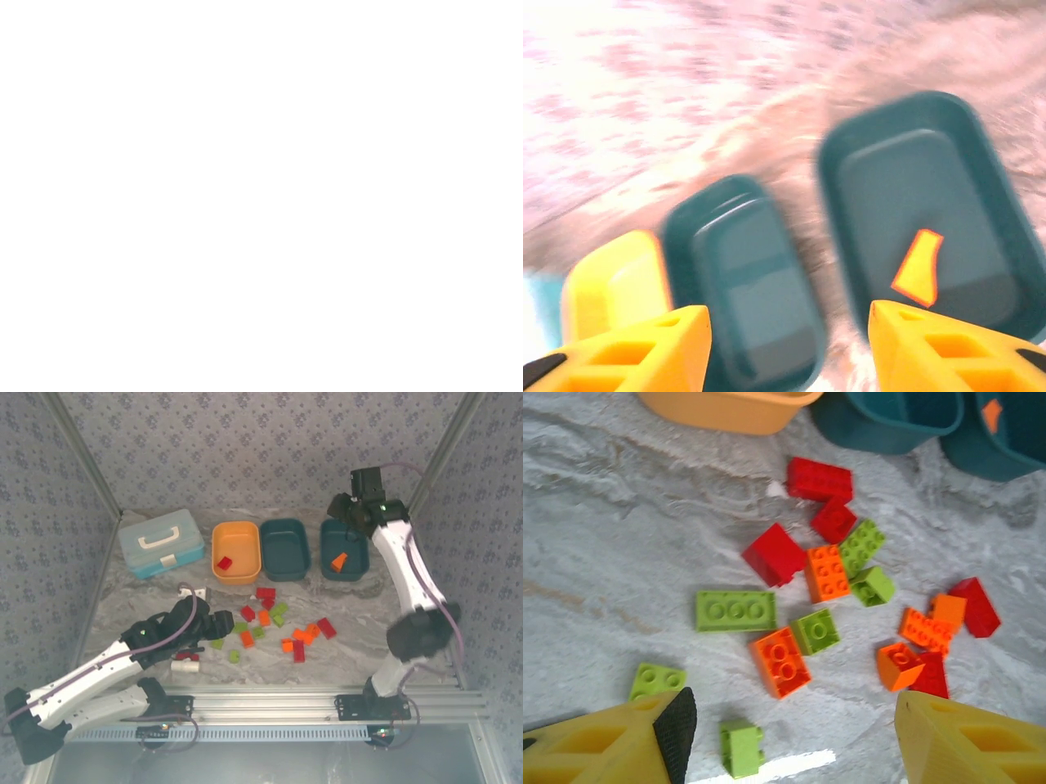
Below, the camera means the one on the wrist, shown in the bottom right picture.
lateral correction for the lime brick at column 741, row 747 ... left: 3.4 centimetres
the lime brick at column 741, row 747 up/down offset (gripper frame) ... down: 11.7 centimetres
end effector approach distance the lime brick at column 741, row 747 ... 7.8 centimetres
